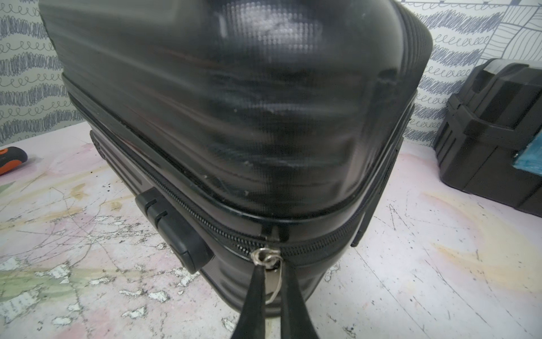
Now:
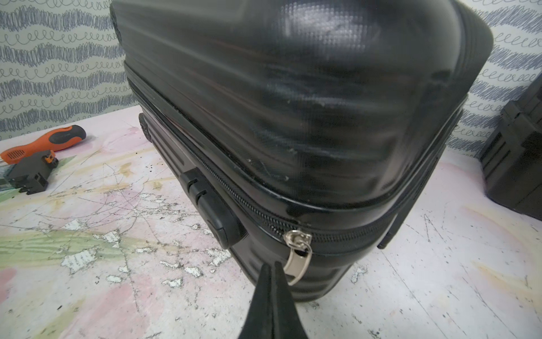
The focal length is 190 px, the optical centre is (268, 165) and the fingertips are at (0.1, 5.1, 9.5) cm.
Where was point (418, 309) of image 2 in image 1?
[388, 298]
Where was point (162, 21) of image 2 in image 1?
[94, 25]
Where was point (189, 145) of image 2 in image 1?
[141, 164]
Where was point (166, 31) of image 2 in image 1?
[101, 37]
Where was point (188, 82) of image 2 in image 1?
[131, 93]
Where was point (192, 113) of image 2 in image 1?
[140, 128]
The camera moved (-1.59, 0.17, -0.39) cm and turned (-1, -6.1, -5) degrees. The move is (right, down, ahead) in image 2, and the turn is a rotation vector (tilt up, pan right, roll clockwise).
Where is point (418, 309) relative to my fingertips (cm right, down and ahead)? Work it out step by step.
Match in image 1: (388, 298)
Lens distortion: small, but non-square pixels can throw off triangulation
Estimated depth ≈ 18.4 cm
Right of the camera ≈ 14.6 cm
Down from the camera ≈ 13.0 cm
From the fingertips = (right, down, depth) - fingertips = (14.6, 13.0, 18.4) - (0.1, 5.1, 9.5) = (14.5, 7.9, 8.9) cm
Is that point where the fingertips would close? no
